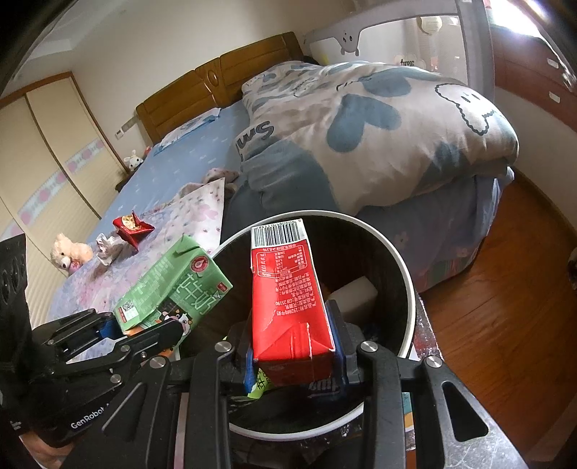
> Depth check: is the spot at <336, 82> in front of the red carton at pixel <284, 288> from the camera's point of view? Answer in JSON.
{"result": false}
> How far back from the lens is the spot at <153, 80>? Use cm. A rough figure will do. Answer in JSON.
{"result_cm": 144}
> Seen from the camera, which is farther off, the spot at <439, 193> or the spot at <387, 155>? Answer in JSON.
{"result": "spot at <439, 193>"}
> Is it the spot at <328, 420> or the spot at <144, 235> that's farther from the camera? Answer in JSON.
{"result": "spot at <144, 235>"}
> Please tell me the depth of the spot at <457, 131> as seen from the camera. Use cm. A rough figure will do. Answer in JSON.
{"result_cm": 23}
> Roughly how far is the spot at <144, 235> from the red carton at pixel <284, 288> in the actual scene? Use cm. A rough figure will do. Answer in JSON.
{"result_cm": 40}
